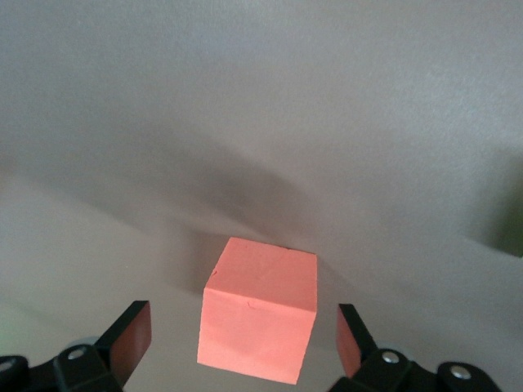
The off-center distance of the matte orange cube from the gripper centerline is 8 millimeters to the right.
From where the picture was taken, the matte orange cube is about 167 millimeters away.
